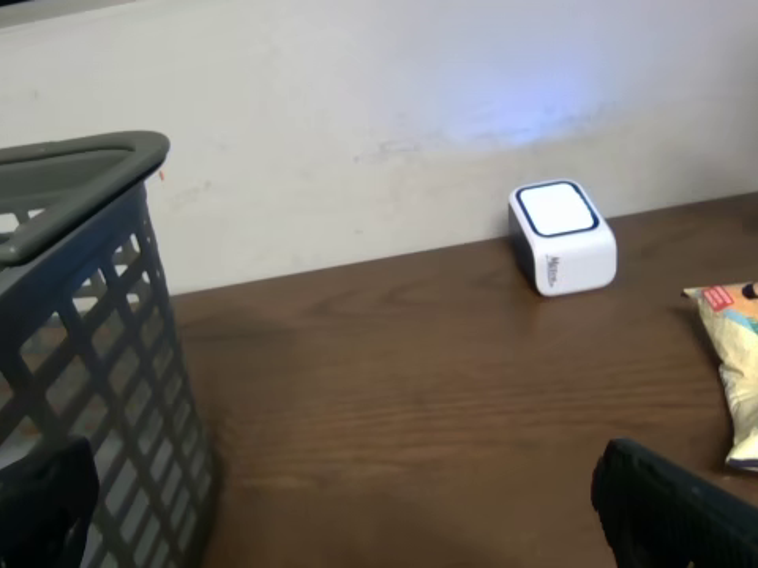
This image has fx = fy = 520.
Prompt: Give me the range from the camera to the small white scanner. [cm]
Response: 53.6 cm

Prompt: Give me the range from the camera to the dark grey plastic basket. [cm]
Response: 17.9 cm

Prompt: need width of the small white scanner
[cm]
Response: 9.7 cm

